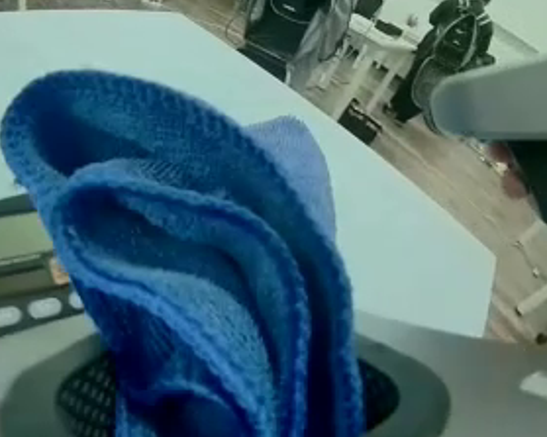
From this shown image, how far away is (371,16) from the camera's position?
408.1 cm

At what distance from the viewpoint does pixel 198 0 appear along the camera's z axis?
11.415ft

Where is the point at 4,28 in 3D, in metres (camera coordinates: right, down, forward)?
(-0.430, -0.292, 0.292)

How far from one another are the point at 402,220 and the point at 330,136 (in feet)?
0.544

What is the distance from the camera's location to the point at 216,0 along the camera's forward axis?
3.802 metres

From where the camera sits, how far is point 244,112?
400 millimetres

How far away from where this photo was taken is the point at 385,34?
176.2 cm

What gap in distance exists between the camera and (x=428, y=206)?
17.15 inches

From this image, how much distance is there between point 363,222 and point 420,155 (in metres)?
2.829

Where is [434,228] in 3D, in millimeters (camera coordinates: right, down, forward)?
(226, 19, 407)

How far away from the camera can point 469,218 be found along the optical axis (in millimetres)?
2397

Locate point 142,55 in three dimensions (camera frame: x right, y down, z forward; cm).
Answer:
(-20.7, -25.7, 39.3)

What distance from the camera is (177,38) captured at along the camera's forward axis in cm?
48.6

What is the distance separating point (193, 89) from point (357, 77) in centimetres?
178.7

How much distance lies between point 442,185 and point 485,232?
1.805ft

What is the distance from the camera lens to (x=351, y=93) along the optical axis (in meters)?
1.913

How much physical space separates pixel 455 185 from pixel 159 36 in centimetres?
297.3

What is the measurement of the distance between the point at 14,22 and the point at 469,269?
2.651 feet
